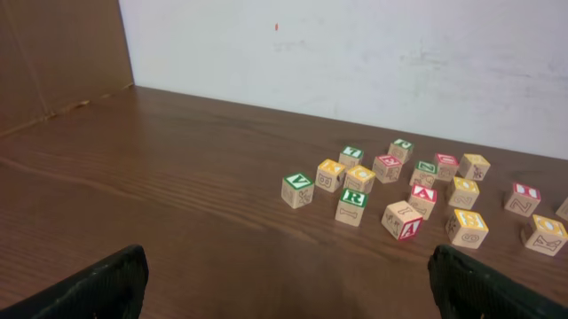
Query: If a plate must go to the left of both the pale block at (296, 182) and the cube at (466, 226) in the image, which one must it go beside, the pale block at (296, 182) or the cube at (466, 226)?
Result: the pale block
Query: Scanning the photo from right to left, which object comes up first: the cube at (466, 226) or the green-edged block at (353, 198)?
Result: the cube
